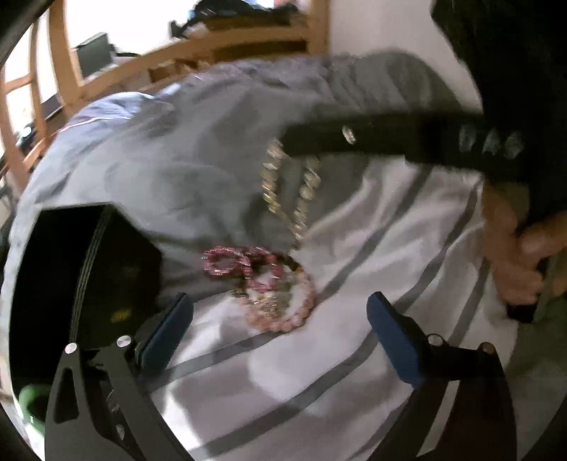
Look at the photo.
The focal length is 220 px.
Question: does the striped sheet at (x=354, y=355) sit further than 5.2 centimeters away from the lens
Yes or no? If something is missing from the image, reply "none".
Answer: Yes

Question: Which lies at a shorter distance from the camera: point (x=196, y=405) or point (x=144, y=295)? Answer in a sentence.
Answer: Point (x=196, y=405) sits closer.

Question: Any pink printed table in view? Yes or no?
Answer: No

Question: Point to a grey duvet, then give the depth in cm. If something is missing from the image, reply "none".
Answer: (x=177, y=160), 19.1 centimeters

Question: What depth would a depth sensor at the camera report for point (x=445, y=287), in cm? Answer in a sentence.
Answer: I'd estimate 10.9 centimeters.

